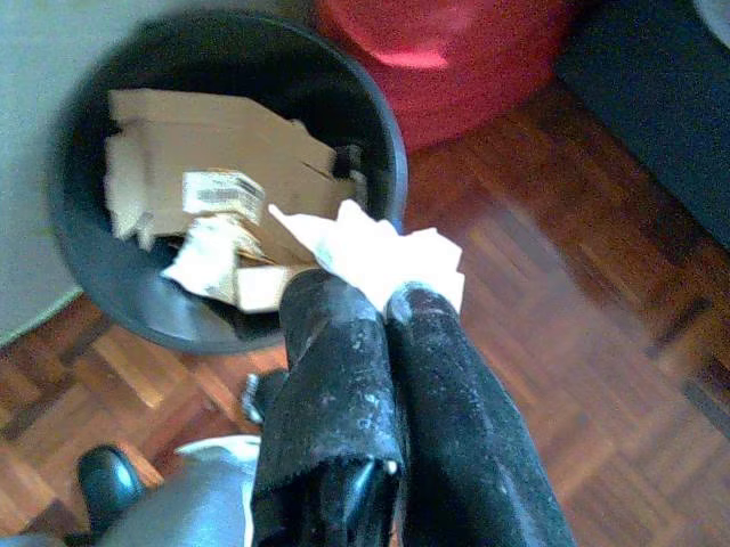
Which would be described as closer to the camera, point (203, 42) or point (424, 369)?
point (424, 369)

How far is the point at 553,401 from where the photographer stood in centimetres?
65.2

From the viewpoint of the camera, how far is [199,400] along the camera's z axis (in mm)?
634

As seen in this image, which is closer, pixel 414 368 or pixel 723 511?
pixel 414 368

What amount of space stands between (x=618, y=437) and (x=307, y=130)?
23.77 inches

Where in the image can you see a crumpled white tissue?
[376, 250]

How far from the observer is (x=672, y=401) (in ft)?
2.15

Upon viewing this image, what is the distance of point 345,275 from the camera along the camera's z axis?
0.08 m

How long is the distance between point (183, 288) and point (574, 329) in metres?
0.53

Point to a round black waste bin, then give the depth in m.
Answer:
(376, 137), 0.390 m

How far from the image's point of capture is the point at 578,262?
663 mm

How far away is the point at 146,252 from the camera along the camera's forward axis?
45.2 cm

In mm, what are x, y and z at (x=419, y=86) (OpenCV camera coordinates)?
(54, -192, 463)

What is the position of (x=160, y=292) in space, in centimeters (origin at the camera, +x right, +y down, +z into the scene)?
(-20.3, 1.9, 44.3)

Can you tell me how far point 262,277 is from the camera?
0.42 meters

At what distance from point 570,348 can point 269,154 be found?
50.0cm

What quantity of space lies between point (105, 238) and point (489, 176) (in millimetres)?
503

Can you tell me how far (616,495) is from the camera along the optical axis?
0.65 m

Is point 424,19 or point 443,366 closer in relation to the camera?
point 443,366
